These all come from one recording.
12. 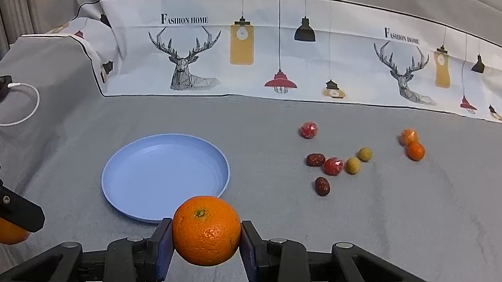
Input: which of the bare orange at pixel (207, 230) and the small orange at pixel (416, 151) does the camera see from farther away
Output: small orange
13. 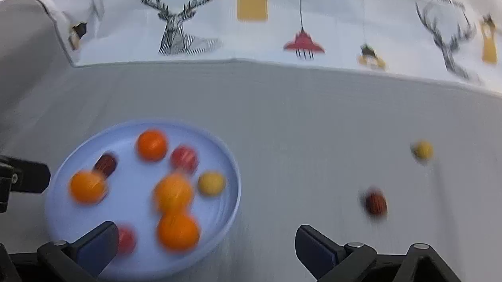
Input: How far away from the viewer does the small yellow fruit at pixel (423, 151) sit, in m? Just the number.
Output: 0.320
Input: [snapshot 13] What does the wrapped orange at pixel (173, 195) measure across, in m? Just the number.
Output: 0.038
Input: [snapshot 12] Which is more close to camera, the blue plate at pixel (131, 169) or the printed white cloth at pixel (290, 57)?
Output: blue plate
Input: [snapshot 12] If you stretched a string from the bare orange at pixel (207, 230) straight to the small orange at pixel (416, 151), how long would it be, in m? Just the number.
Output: 0.546
